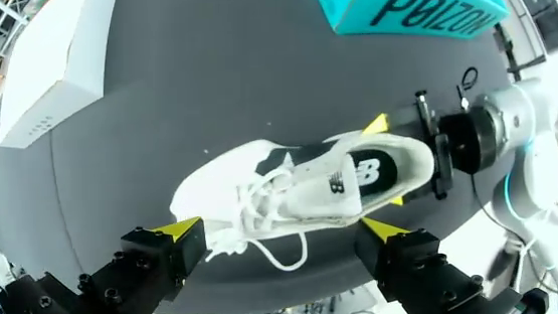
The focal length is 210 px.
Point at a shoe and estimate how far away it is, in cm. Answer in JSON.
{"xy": [264, 190], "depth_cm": 18.9}
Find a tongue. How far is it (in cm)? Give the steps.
Location: (329, 193)
Edge pixels: (316, 167), (324, 217)
Span in the image = sqrt((324 - 316)**2 + (217 - 167)**2) = 51 px
Real span ~ 4.2 cm
Depth = focal length * real span / span in the image = 210 * 4.2 / 51 = 17.3 cm
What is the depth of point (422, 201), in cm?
28.5
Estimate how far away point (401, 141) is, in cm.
19.6
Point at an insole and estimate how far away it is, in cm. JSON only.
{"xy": [376, 168], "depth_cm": 23.4}
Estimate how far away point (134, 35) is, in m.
0.26
